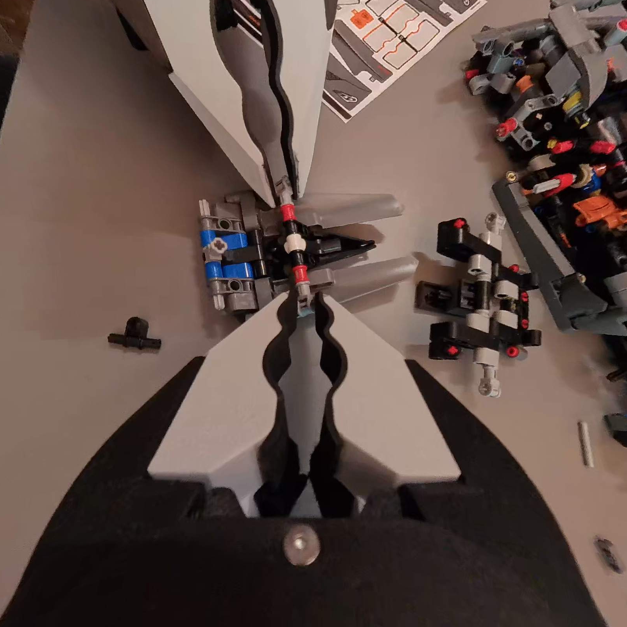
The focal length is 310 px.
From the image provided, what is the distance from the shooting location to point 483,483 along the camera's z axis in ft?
0.20

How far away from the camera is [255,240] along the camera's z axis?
0.16 metres

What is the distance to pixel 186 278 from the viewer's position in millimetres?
168

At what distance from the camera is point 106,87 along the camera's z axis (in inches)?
7.30

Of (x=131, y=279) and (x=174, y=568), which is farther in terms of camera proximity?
(x=131, y=279)

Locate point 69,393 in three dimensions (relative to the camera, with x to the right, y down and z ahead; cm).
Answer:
(-11.7, 3.8, 14.6)

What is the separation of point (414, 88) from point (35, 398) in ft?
0.94

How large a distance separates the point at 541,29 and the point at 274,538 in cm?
30.6

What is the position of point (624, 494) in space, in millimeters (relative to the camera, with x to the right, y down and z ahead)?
(174, 102, 177)

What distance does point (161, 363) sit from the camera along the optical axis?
0.511 ft

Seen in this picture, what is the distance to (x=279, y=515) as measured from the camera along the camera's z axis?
0.485 ft

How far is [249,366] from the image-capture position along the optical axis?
8.9 centimetres

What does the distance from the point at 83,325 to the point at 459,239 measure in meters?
0.19

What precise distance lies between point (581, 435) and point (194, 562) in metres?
0.22

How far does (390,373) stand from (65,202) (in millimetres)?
188

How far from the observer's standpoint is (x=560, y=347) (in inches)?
7.56

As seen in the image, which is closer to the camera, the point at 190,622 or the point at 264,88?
the point at 190,622

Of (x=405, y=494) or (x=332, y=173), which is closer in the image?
(x=405, y=494)

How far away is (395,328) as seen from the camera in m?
0.18

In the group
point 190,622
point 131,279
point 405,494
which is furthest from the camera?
point 131,279

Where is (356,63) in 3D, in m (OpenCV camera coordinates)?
(0.028, -0.166, 0.217)

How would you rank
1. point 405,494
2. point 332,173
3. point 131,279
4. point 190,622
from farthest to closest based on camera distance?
point 332,173 → point 131,279 → point 405,494 → point 190,622

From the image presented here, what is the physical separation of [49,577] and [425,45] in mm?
314
